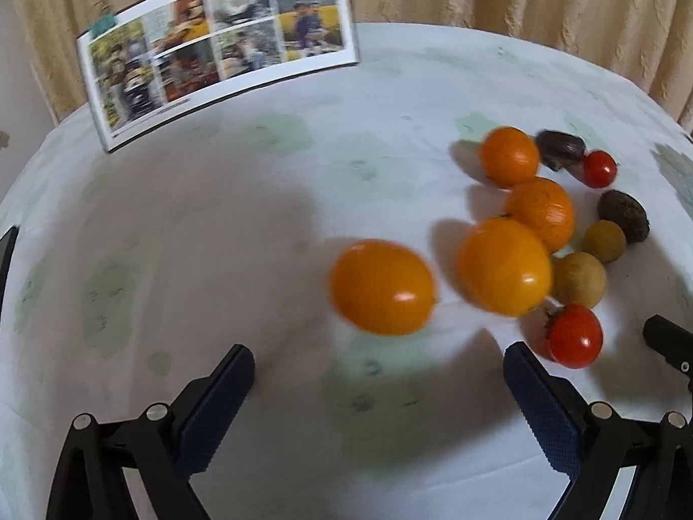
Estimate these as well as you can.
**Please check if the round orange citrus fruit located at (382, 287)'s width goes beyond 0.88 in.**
Yes

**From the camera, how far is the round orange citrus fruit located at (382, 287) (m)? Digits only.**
0.103

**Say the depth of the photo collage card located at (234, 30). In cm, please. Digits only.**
21.9

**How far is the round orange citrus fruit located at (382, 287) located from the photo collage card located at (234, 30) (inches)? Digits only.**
11.7

